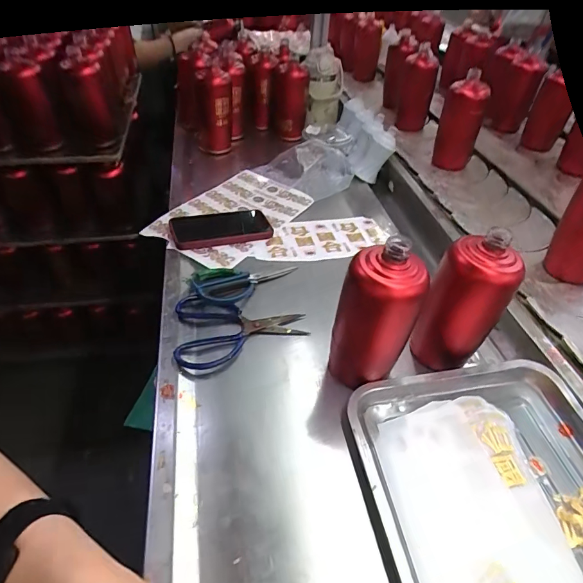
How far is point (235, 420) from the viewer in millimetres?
441

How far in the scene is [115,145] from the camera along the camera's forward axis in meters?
0.869

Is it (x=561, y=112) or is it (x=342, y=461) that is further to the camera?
(x=561, y=112)

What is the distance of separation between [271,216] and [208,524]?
1.790 ft

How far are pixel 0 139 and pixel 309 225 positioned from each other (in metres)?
0.652

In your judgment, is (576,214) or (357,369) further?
(576,214)

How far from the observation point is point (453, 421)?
451mm

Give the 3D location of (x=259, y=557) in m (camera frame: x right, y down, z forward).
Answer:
(-0.028, 0.231, 0.350)

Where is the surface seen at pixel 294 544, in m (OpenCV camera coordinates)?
(0.003, 0.228, 0.364)

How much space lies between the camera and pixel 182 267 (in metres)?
0.610

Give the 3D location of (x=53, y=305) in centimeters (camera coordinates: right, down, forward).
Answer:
(-64.7, 3.9, 109.7)

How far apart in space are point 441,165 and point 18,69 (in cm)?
88.4

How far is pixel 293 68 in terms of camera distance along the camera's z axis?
1.014m

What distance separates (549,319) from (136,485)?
1126 millimetres

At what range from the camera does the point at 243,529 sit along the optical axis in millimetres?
364

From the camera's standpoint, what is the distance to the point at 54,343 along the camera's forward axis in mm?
1149

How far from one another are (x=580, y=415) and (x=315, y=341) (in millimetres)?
310

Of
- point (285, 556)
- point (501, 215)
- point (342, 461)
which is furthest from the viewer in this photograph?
point (501, 215)

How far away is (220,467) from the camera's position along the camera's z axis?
15.69 inches

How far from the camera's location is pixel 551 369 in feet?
1.587

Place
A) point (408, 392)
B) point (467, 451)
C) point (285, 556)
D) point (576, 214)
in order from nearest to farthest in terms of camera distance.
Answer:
point (285, 556), point (467, 451), point (408, 392), point (576, 214)

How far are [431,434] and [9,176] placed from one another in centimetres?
94.3

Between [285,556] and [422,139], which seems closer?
[285,556]
